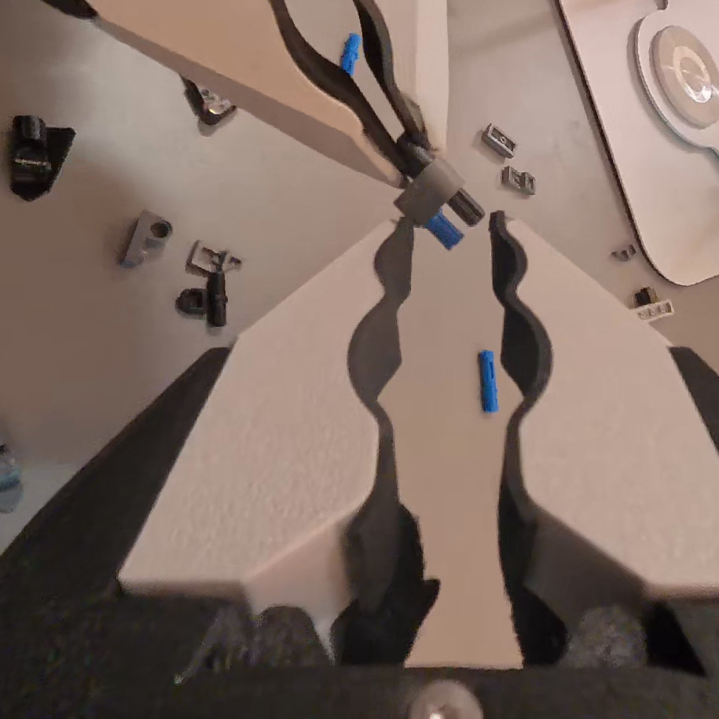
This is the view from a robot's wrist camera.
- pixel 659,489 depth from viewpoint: 7.1 cm
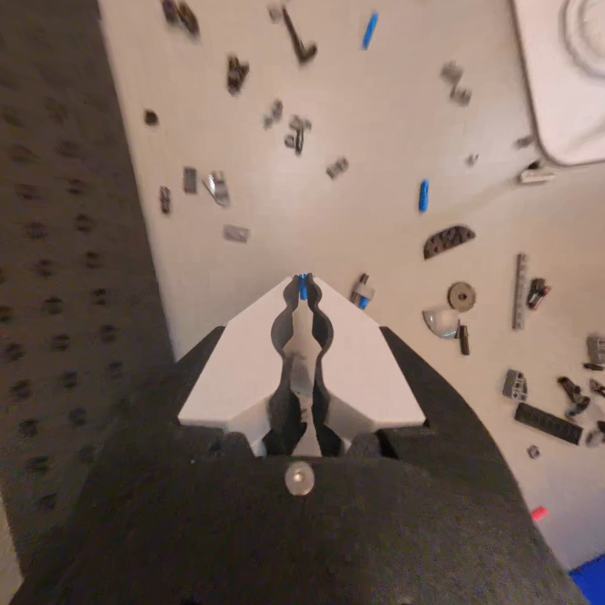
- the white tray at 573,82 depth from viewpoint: 22.5 cm
